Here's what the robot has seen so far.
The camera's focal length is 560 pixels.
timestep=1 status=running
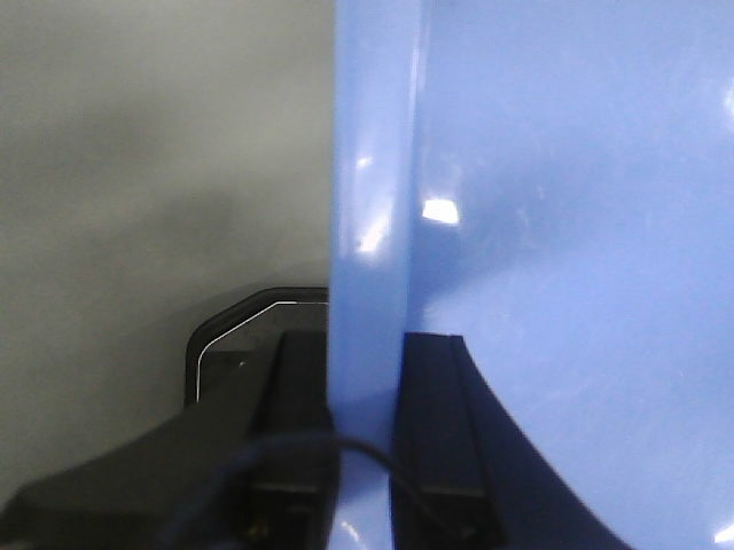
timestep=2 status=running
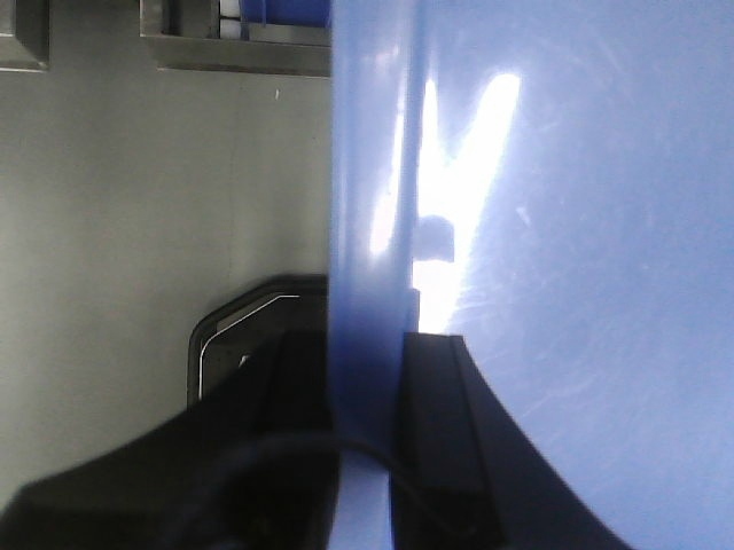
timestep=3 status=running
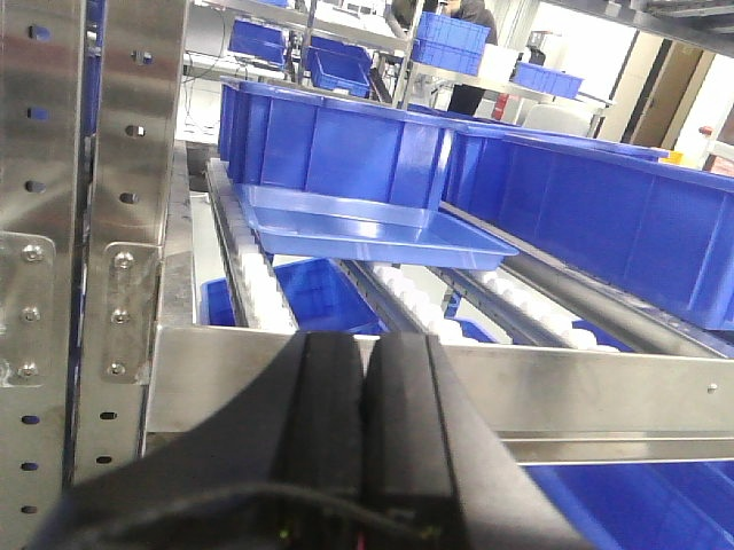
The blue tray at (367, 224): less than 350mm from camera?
Nope

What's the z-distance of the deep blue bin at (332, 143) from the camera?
864mm

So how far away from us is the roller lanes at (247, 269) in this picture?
551mm

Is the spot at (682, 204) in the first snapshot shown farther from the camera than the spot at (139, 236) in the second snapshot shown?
Nope

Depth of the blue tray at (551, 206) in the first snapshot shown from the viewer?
141mm

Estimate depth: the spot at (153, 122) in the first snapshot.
906mm

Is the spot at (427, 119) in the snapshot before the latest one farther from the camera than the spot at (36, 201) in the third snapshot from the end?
Nope

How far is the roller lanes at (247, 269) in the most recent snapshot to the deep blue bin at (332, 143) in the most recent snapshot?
367mm

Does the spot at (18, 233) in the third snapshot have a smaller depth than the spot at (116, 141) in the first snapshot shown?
Yep

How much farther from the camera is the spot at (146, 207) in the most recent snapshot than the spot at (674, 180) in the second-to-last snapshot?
217mm

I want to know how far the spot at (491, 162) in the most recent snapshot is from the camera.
1037mm

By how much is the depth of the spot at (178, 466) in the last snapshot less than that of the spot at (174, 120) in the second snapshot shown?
954mm

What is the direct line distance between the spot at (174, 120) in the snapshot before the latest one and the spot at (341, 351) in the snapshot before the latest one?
1001mm

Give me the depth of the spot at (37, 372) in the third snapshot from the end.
947mm

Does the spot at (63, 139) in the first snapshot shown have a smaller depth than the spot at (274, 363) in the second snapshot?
Nope

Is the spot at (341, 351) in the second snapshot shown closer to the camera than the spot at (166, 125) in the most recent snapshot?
Yep

